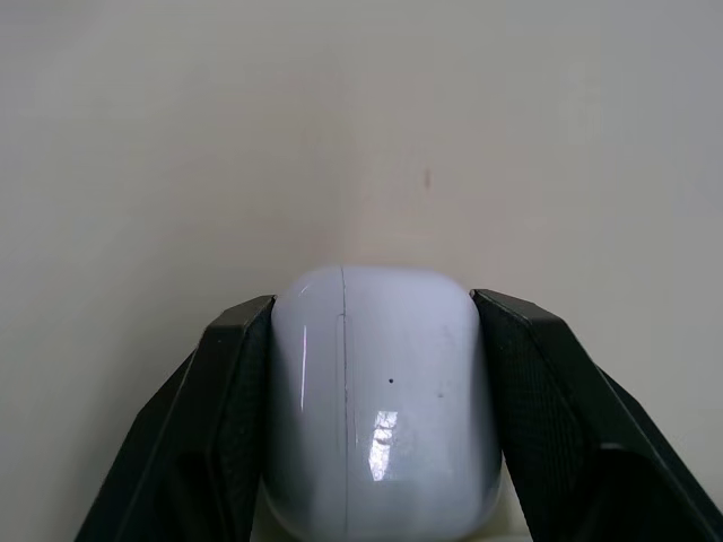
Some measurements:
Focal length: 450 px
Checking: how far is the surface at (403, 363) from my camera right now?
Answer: 77 millimetres
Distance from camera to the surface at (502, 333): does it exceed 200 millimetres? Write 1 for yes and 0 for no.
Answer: 0
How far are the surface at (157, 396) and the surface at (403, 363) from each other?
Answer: 39 millimetres
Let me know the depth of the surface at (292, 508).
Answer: 71 millimetres
